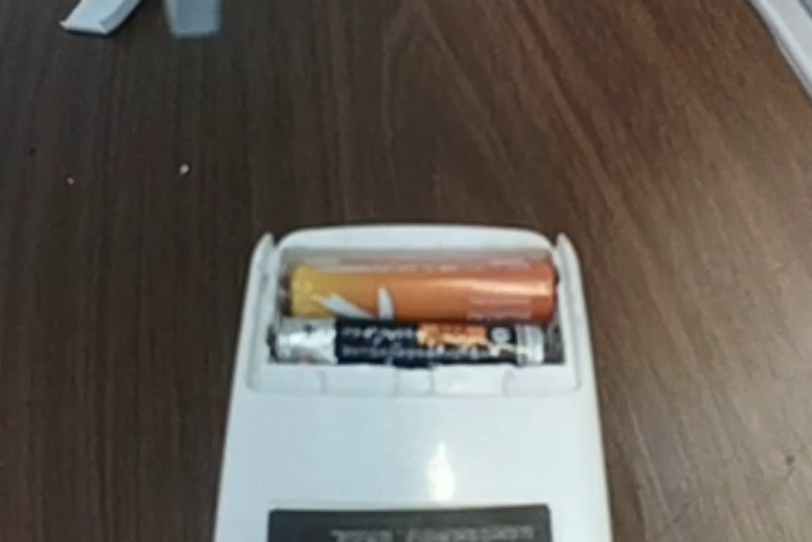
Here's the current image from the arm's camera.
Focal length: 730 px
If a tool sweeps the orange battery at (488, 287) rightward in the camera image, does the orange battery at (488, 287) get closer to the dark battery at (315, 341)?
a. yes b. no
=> b
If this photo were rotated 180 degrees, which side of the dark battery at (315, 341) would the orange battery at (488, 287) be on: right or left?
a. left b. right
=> a
